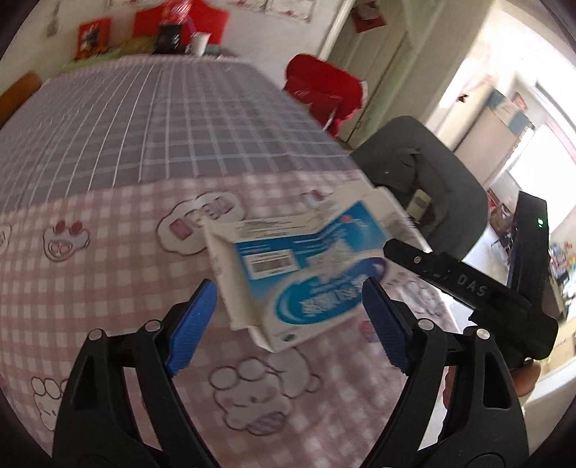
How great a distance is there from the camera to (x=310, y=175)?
298 mm

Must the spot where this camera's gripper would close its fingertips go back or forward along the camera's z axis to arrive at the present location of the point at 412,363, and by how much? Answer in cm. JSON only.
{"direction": "back", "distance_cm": 7.4}

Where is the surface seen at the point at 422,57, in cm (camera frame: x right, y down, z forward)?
(116.3, -145.2, 127.8)

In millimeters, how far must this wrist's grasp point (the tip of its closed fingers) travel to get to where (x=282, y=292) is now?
47

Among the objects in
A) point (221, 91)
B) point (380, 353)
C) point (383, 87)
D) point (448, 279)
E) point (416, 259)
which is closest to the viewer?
point (448, 279)

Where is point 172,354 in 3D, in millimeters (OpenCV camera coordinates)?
(-42, 47, 61)

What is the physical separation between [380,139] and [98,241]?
0.79 metres

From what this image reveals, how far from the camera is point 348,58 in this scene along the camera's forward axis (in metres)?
1.70

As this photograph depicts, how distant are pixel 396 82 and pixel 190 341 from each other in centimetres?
222.4

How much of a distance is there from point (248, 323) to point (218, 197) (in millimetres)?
132

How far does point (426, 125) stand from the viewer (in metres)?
1.55

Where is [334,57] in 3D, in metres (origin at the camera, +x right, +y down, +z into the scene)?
(0.458, -1.682, 1.781)

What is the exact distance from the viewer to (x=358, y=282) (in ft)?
0.64

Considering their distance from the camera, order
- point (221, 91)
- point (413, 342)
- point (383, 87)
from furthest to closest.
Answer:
point (383, 87) → point (221, 91) → point (413, 342)

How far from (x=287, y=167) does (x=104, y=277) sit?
249 mm

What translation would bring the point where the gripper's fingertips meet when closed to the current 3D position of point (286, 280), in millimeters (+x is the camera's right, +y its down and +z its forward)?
(-2, 14, 50)

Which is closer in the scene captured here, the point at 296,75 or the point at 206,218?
the point at 206,218

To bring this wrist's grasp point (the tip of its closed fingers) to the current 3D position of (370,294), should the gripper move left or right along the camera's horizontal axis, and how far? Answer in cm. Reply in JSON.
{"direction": "right", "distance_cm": 4.0}

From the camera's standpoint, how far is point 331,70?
30.57 inches

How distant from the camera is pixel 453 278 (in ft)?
0.36

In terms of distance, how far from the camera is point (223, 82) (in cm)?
43.9

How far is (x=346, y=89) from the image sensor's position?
737 mm

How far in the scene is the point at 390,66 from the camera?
4.933ft

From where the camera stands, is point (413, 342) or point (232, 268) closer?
point (413, 342)

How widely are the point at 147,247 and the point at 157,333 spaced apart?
122 mm

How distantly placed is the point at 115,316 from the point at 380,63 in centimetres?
231.4

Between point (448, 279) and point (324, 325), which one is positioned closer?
point (448, 279)
